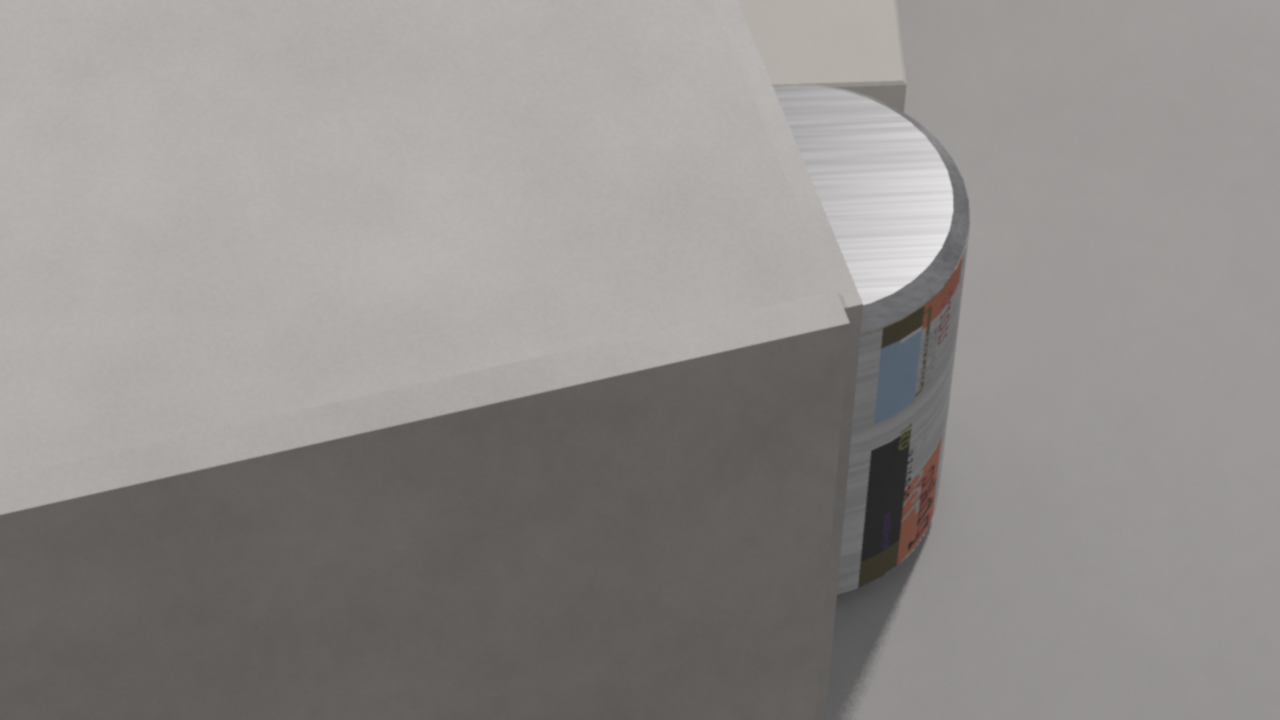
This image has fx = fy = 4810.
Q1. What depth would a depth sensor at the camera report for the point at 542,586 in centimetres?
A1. 81.7

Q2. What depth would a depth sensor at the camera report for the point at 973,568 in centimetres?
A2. 115.3

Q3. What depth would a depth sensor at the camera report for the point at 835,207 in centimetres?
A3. 107.8

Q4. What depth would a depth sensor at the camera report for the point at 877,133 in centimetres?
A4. 109.1

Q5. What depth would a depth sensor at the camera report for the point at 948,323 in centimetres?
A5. 108.8

